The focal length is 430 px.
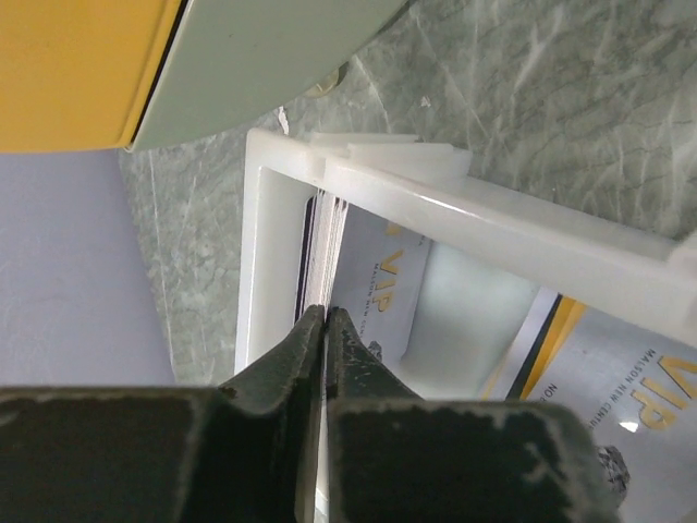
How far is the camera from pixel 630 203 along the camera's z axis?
133mm

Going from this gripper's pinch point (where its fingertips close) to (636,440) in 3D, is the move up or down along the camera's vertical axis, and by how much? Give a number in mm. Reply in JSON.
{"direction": "down", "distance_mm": 37}

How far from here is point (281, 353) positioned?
0.098 meters

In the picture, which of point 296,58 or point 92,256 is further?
point 92,256

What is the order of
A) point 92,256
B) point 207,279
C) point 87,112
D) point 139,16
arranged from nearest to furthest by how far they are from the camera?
point 139,16 < point 87,112 < point 207,279 < point 92,256

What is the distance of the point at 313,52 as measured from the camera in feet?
0.499

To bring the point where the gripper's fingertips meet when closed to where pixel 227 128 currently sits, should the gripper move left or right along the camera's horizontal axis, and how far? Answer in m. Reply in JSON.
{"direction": "left", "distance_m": 0.049}

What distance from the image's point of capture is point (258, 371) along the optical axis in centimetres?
8.8

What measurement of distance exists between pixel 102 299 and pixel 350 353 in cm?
42.2

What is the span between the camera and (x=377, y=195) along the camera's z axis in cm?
10.1

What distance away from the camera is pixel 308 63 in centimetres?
15.7

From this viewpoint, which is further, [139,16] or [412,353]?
[412,353]

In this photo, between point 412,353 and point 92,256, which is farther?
point 92,256

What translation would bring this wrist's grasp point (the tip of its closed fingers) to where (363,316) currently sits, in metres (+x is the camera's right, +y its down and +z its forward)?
(0.005, 0.001, 0.009)

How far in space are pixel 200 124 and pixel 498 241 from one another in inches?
4.93

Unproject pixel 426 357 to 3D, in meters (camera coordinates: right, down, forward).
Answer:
(0.034, 0.040, 0.182)

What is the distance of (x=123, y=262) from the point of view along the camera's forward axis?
45.3 centimetres

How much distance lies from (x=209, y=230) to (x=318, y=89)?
16.6 cm

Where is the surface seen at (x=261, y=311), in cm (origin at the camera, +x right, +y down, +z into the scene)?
(-3.2, 1.7, 15.9)

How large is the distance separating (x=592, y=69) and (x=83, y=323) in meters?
0.463

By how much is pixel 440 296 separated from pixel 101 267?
1.308ft

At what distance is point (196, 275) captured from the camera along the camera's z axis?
1.192 ft

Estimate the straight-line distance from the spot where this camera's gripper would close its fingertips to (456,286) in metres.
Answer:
0.043

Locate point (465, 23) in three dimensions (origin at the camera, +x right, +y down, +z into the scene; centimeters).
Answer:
(4.4, -9.0, 15.8)

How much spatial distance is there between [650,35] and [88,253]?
47.3 cm

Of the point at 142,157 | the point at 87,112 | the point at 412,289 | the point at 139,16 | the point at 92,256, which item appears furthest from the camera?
the point at 92,256

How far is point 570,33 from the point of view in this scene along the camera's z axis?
135 mm
